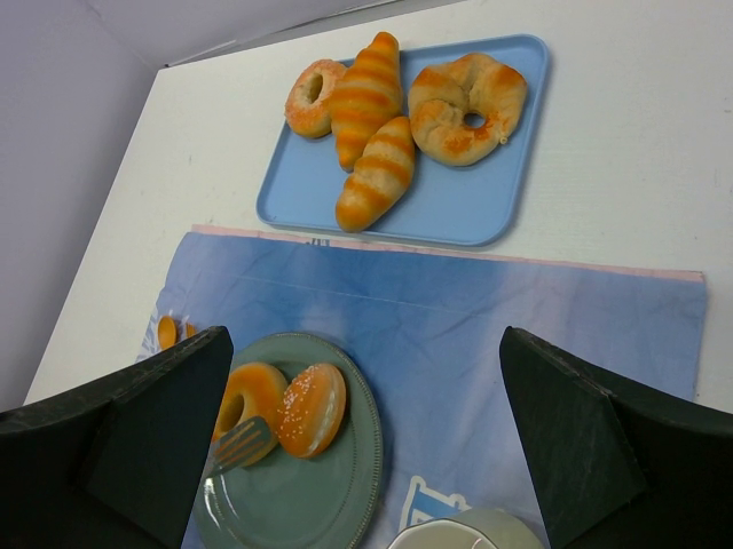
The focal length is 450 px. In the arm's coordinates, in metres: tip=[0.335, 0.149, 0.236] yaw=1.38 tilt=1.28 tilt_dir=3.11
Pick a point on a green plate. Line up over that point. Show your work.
Green plate: pixel (286, 502)
Where the gripper would land: (516, 402)
Offset right in the picture ~ -0.205 m
Offset up in the picture ~ -0.075 m
Picture right, in the arm's axes = (cos(yaw), sin(yaw)) = (cos(1.38), sin(1.38)) = (0.190, 0.982)
Picture up, in the arm's axes = (-sin(yaw), cos(yaw)) = (-0.982, 0.190)
Move = offset right * picture right + offset up * picture up = -0.205 * (0.190, 0.982) + (-0.075) * (-0.982, 0.190) = (0.035, -0.216) m
Target = tip + move = (0.335, 0.149) + (0.035, -0.216) = (0.370, -0.067) m
Distance to move = sqrt(0.035**2 + (-0.216)**2) = 0.219 m
Already lined up (within 0.02 m)? 0.219 >= 0.02, so no
